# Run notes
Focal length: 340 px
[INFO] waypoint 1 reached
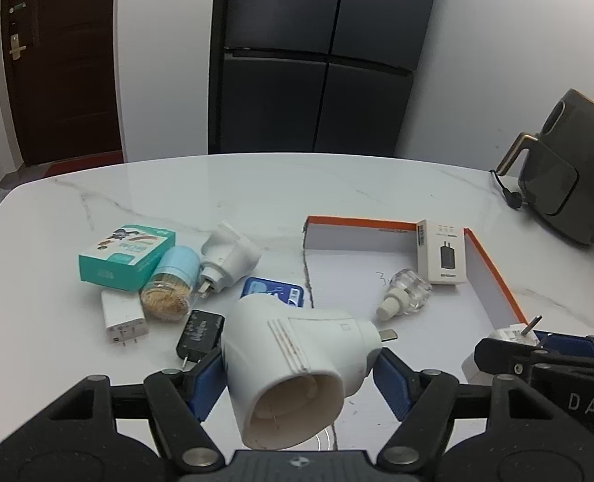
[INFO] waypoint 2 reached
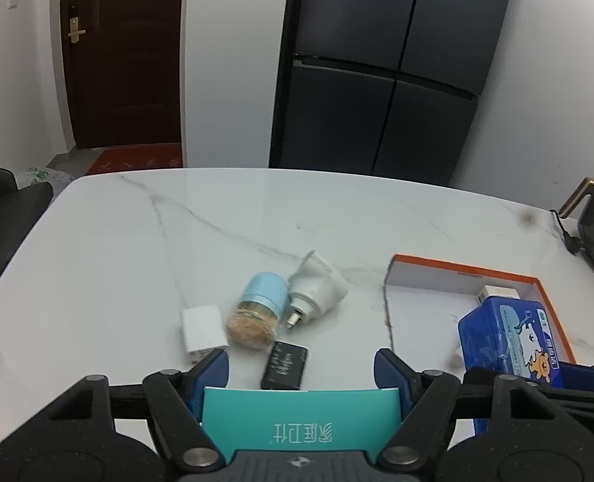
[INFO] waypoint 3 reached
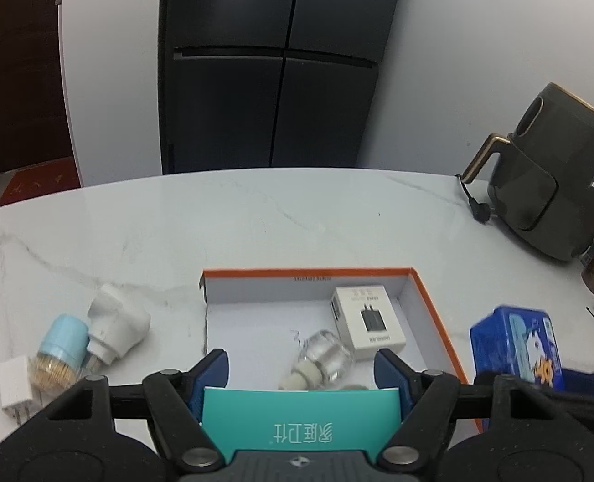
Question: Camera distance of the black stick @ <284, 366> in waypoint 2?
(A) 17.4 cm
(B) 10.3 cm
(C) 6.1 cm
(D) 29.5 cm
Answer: D

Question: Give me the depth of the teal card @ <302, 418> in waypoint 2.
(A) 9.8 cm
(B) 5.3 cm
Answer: A

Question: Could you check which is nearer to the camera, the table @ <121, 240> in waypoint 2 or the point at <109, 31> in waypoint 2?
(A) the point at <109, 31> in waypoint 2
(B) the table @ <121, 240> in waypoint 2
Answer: B

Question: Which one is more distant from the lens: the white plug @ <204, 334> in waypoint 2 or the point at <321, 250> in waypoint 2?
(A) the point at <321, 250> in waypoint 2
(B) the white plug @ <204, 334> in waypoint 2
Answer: A

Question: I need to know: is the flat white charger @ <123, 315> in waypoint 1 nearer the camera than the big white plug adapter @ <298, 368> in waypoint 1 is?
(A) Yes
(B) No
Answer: B

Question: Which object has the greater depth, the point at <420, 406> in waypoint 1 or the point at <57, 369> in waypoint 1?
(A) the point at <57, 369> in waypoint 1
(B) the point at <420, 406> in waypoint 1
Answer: A

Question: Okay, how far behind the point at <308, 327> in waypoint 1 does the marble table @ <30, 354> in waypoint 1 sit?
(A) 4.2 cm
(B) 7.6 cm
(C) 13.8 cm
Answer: C

